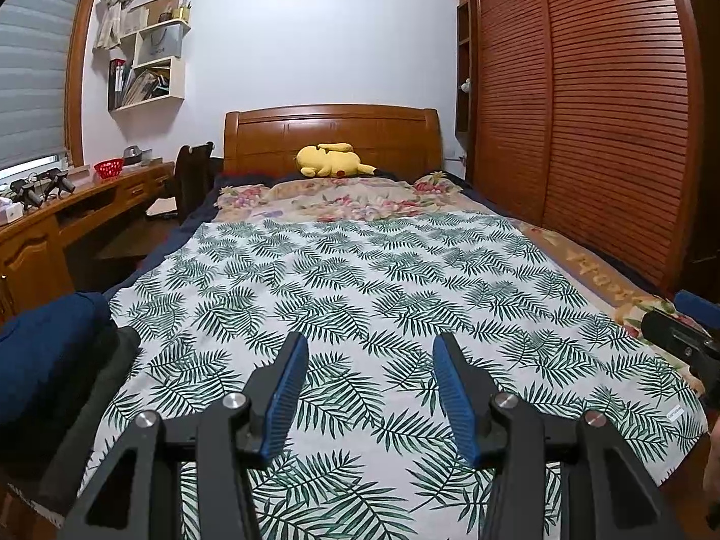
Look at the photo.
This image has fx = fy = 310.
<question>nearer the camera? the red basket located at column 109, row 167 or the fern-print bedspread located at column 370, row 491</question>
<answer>fern-print bedspread</answer>
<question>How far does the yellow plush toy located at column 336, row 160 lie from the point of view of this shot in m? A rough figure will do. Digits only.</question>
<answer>1.8</answer>
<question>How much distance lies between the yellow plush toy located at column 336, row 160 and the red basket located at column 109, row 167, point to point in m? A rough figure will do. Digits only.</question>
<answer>1.4</answer>
